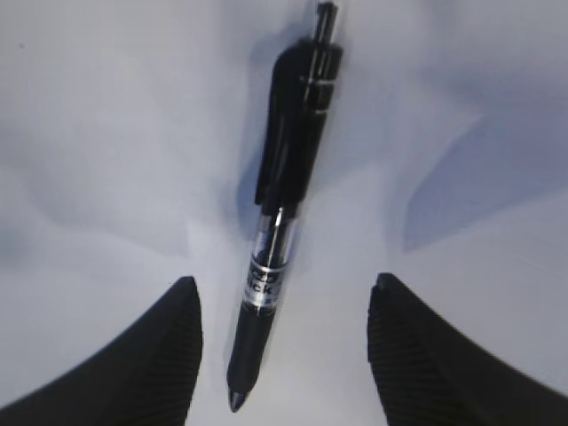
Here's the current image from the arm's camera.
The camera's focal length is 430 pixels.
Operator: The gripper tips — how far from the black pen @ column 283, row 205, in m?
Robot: 0.023 m
